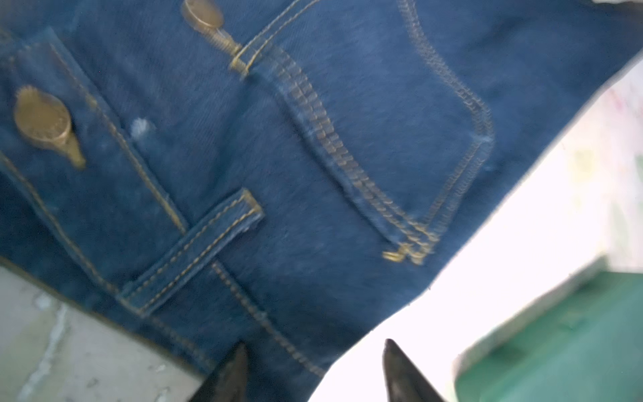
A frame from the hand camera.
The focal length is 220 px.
What distance is the blue cloth near (313,156) from the camera at? Answer: 11.3 cm
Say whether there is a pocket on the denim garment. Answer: Yes, the denim garment has a pocket.
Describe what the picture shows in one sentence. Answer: A blue denim garment with tan stitching and brass-colored buttons lies near a green object, with the dark tips of a gripper at the bottom edge.
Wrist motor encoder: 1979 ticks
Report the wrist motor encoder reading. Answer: The wrist motor encoder reads 1979 ticks.
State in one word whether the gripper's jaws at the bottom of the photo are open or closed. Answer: Open
